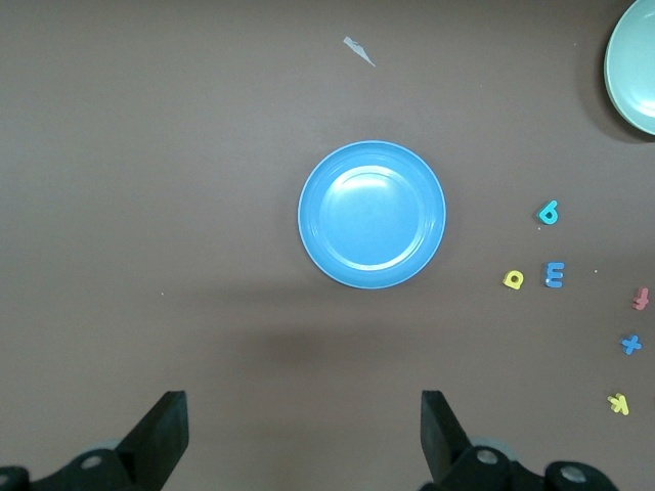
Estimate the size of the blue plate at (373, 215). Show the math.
Real size ≈ 20.0 cm
Edges: (297, 214), (446, 214)
Size in the image = 446 - 297 = 149 px
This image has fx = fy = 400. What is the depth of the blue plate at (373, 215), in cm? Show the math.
Depth = focal length × real size / size in the image = 400 × 20.0 / 149 = 53.7 cm
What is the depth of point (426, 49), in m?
0.531
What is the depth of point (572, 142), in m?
0.552
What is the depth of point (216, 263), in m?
0.554
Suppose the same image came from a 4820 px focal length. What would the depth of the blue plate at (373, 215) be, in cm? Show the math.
Depth = focal length × real size / size in the image = 4820 × 20.0 / 149 = 647.0 cm
